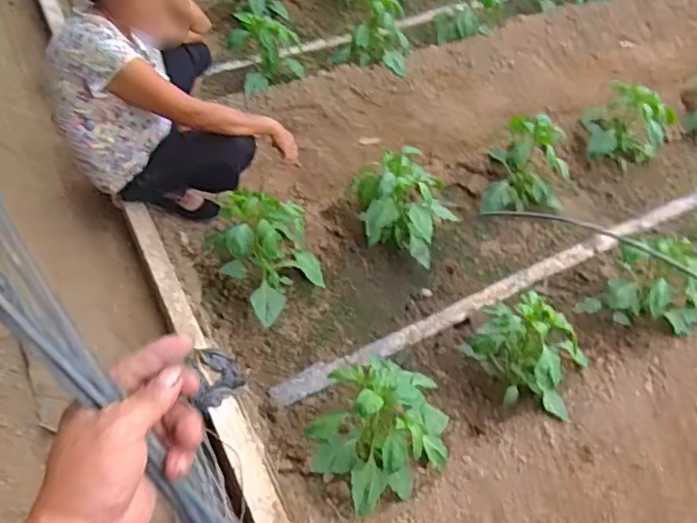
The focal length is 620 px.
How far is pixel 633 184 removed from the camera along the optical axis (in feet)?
7.137

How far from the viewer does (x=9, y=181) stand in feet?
7.816

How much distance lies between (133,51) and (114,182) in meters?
0.371

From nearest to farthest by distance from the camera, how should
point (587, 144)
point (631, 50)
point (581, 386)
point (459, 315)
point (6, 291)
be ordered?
point (6, 291)
point (581, 386)
point (459, 315)
point (587, 144)
point (631, 50)

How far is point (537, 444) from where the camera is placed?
1506 mm

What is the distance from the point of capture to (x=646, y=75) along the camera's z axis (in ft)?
8.445

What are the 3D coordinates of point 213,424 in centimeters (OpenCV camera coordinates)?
(-30.5, 37.0, 141.8)

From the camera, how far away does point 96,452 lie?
1.321 feet

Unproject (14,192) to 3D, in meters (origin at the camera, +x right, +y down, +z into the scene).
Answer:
(-1.272, -0.262, 2.395)

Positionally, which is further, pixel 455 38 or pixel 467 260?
pixel 455 38

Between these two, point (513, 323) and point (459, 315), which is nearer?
point (513, 323)

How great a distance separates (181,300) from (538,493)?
1.024m

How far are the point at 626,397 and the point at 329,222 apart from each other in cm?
97.7

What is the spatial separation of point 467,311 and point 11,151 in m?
1.776

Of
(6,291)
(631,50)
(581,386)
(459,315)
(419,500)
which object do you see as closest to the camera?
(6,291)

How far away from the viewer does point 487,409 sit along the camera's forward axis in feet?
5.294

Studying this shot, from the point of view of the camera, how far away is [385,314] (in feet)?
6.081

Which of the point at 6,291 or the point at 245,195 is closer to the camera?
the point at 6,291

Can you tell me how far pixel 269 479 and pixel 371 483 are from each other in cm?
22.8

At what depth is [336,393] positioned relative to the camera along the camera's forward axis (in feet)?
5.530

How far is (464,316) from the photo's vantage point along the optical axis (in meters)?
1.847

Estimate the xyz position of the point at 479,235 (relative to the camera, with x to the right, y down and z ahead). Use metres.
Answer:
(0.429, -0.087, 2.035)

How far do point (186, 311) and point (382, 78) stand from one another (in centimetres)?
132.7
